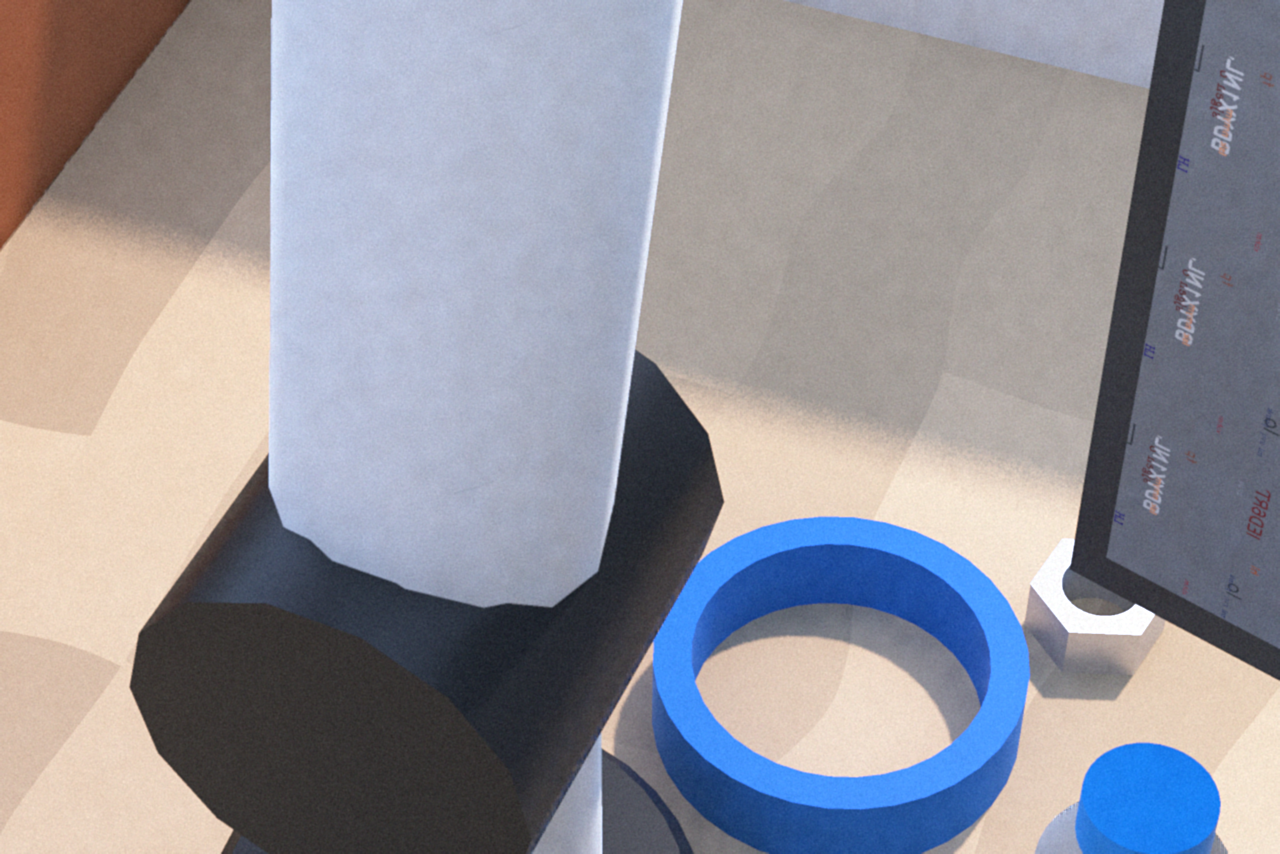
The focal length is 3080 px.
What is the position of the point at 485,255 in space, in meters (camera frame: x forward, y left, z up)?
(0.515, 0.026, 0.029)

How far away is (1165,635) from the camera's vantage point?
0.82m

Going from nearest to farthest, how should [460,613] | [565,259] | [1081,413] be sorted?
[565,259] < [460,613] < [1081,413]

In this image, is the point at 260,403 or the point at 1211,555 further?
the point at 260,403

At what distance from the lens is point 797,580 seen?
817 millimetres

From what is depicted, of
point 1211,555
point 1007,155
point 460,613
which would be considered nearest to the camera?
point 460,613

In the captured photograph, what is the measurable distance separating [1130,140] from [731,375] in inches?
6.40

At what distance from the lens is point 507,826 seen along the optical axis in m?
0.59

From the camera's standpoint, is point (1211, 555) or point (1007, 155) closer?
point (1211, 555)

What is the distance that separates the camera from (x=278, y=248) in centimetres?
54.9

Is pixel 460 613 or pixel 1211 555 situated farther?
pixel 1211 555

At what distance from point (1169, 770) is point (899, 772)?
3.91 inches

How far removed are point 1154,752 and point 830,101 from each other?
0.34 metres

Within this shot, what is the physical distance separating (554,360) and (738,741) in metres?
0.24

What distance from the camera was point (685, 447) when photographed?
0.64m

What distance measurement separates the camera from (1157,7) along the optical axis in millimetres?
949

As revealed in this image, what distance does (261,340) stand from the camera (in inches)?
35.12

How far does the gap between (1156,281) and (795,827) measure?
0.589ft

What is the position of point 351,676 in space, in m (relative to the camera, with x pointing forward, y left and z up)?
(0.582, 0.054, -0.047)

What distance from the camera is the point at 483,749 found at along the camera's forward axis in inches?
22.86

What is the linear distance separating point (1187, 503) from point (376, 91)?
0.27 meters

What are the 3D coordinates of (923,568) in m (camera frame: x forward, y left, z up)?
(0.803, -0.074, -0.037)

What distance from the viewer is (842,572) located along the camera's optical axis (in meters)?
0.82
